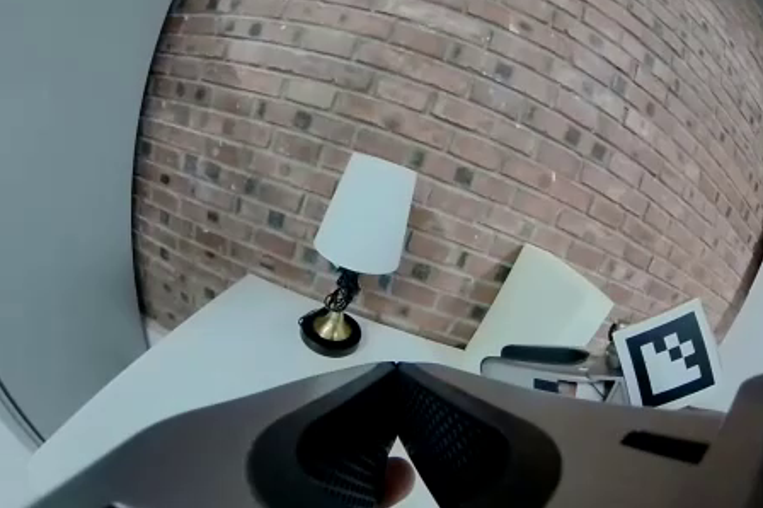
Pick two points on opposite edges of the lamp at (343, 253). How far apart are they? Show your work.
Physical size ≈ 13.2 cm
Edges: (315, 242), (390, 272)
Apparent size = √((390 - 315)² + (272 - 242)²) = 81 px
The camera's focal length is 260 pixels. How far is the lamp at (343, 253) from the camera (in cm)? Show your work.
Distance from the camera = focal length × physical size / apparent size = 260 × 13.2 / 81 = 42.4 cm
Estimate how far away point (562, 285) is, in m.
0.399
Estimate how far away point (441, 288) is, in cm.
60.7
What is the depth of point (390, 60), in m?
0.466
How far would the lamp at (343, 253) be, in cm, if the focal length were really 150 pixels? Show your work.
Distance from the camera = focal length × physical size / apparent size = 150 × 13.2 / 81 = 24.4 cm
